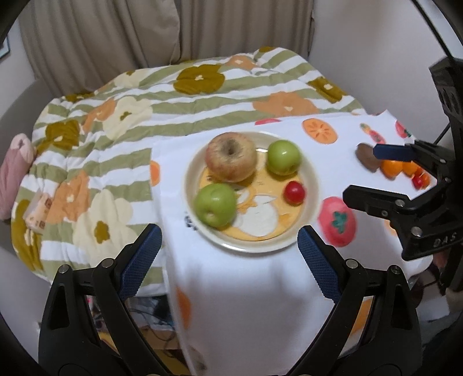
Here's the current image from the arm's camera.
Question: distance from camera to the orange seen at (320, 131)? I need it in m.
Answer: 0.343

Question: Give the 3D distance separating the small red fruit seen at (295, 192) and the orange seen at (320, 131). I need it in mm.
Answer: 199

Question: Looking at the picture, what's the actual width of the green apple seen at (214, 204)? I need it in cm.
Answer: 5.1

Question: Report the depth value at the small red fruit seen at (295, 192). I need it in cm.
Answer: 22.9

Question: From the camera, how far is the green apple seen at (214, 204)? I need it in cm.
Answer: 19.9

